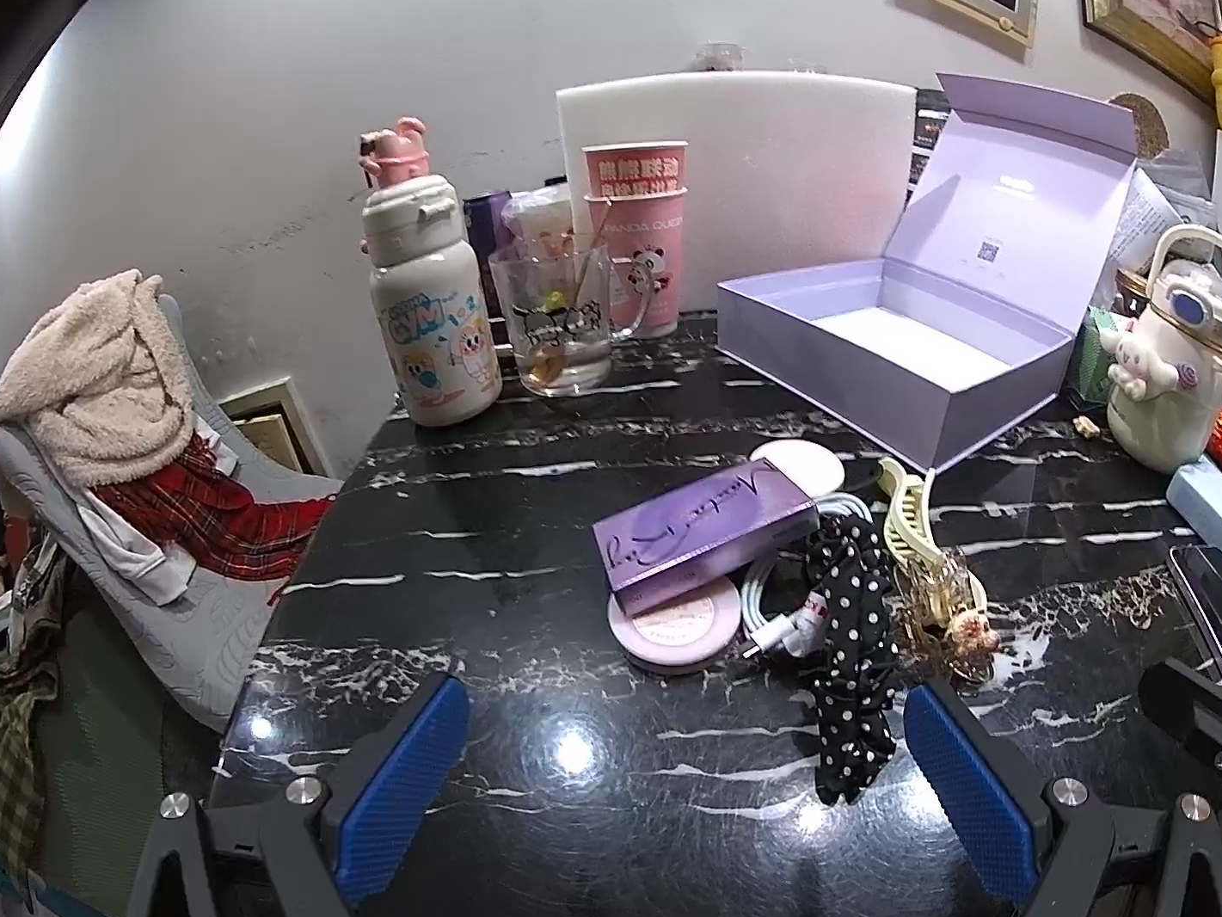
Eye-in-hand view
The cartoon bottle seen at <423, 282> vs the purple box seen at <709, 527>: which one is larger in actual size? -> cartoon bottle
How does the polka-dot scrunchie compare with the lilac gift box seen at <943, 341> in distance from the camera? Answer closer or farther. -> closer
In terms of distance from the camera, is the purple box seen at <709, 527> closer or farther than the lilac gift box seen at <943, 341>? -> closer
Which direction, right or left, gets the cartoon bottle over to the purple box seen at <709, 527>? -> right
